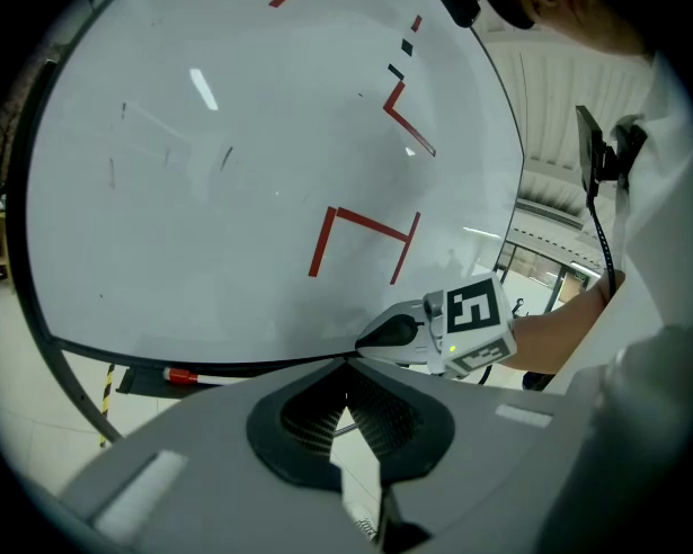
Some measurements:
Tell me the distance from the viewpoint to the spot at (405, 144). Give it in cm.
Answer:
Roughly 18.7 cm from the viewpoint.
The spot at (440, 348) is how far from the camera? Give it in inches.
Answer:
Looks like 6.4 in.
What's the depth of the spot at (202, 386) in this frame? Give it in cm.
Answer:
14.2 cm from the camera.
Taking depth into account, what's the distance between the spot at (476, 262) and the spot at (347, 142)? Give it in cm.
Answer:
Around 52.6 cm, point to point.
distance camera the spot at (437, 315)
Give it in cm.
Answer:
It's 18.2 cm away.
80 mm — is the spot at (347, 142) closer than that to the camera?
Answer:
nope
